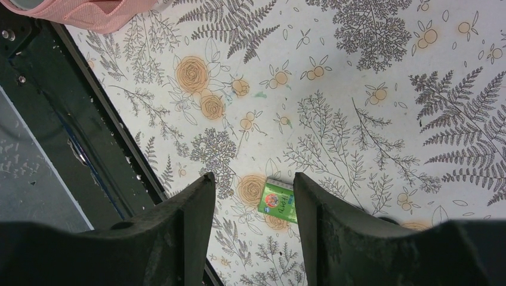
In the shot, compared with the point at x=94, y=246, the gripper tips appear higher.
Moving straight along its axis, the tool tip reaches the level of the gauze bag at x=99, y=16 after 166 mm.
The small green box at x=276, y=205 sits 134 mm from the gripper's fingertips.
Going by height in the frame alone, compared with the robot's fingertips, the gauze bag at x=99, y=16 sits higher.
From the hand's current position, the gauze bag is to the left.
